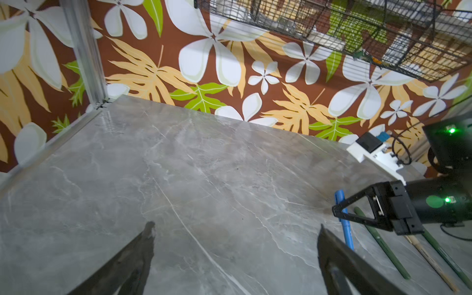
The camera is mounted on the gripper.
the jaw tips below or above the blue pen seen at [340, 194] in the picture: below
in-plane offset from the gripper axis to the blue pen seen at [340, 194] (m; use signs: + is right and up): [0.195, -0.125]
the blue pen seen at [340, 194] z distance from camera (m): 0.307
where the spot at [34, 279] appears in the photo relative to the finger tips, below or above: below
